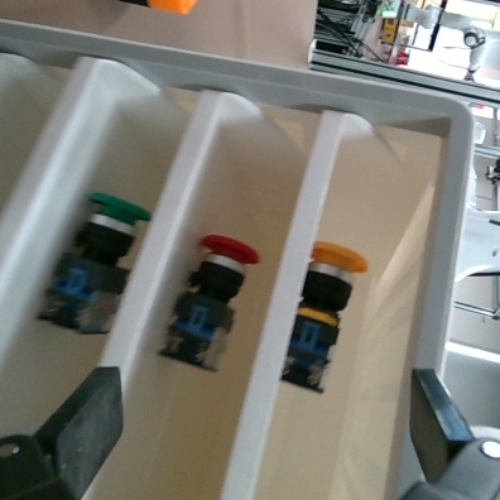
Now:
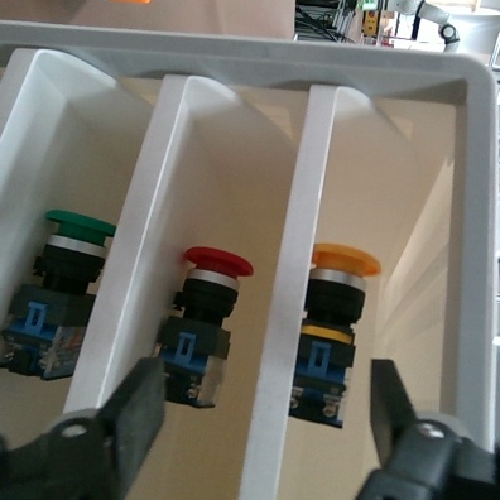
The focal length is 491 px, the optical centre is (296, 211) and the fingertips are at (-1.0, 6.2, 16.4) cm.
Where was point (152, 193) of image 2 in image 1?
[182, 188]
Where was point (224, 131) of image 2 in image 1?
[247, 139]
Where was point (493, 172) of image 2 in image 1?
[463, 199]
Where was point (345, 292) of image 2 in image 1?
[336, 284]
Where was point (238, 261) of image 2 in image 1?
[247, 251]
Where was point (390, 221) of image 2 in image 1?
[381, 228]
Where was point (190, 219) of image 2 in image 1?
[210, 210]
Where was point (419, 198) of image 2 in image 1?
[407, 212]
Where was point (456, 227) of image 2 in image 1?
[429, 242]
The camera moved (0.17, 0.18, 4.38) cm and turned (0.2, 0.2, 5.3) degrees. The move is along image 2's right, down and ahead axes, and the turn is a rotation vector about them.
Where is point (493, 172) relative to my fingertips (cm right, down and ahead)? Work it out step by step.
Match in image 1: (463, 199)
Lens distortion: small
With the camera's turn undone = (463, 199) rotated by (-0.2, -0.2, -5.3) degrees = (459, 185)
Parallax in x = 459 − 493 = -34 px
Pixels from centre = 459 − 296 = 163 px
Depth = (focal length × move right − pixels from centre × move ahead) / parallax = (491 × 0.17 − 163 × 4.38) / (-34) = (83.47 − 713.94) / (-34) = -630.47 / (-34) = 18.5 cm
Right of the camera = (x − centre x) × depth / focal length = (493 − 296) × 18.5 / 491 = 7.4 cm
Down from the camera = (y − centre y) × depth / focal length = (172 − 211) × 18.5 / 491 = -1.5 cm
From the fingertips = (right, down, depth) − fingertips = (7.4, -1.5, 18.5) − (-1.0, 6.2, 16.4) = (8.4, -7.7, 2.1) cm
Between the fingers? no
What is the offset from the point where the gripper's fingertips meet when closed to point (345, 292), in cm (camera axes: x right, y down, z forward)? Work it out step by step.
Match in image 1: (336, 284)
Lens distortion: small
With the camera's turn undone = (336, 284) rotated by (-0.2, -0.2, -5.3) degrees = (341, 282)
Parallax in y = 282 − 292 = -10 px
Pixels from centre = 282 − 211 = 71 px
Depth = (focal length × move down − pixels from centre × move ahead) / parallax = (491 × 0.18 − 71 × 4.38) / (-10) = (88.38 − 310.98) / (-10) = -222.6 / (-10) = 22.3 cm
Right of the camera = (x − centre x) × depth / focal length = (345 − 296) × 22.3 / 491 = 2.2 cm
Down from the camera = (y − centre y) × depth / focal length = (292 − 211) × 22.3 / 491 = 3.7 cm
From the fingertips = (right, down, depth) − fingertips = (2.2, 3.7, 22.3) − (-1.0, 6.2, 16.4) = (3.2, -2.5, 5.9) cm
Between the fingers? no
